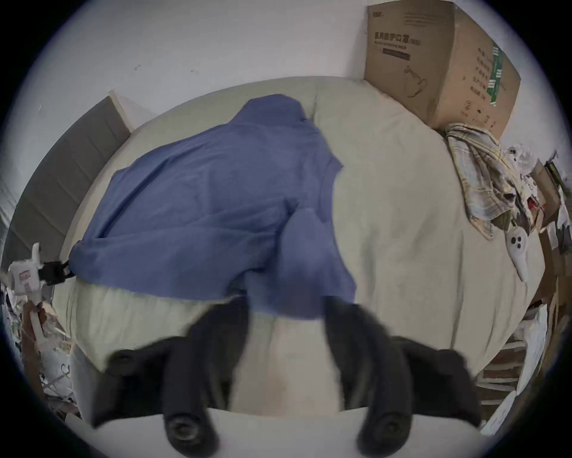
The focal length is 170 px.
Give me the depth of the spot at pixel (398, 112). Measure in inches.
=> 14.6 in from the camera.
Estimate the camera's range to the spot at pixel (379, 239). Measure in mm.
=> The spot at pixel (379, 239) sits about 183 mm away.
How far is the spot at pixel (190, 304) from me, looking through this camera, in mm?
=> 183 mm.
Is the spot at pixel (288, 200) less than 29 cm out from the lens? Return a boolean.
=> true
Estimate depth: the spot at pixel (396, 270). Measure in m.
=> Approximately 0.163 m.
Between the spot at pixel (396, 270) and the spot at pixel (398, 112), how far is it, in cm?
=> Straight line: 51.4 cm.
